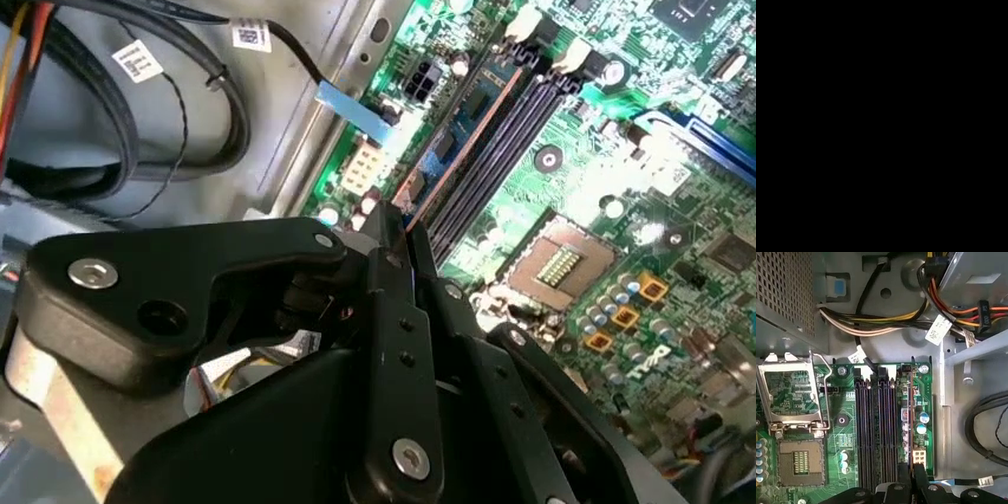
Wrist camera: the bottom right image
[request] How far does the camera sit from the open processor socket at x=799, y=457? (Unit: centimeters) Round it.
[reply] approx. 21 centimeters
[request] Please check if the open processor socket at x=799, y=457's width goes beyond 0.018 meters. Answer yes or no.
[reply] yes
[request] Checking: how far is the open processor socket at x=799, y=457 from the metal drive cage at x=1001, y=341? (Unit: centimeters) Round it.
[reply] approx. 18 centimeters
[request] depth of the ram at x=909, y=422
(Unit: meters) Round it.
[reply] approx. 0.20 meters
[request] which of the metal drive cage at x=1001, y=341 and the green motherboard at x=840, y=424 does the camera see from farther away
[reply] the green motherboard
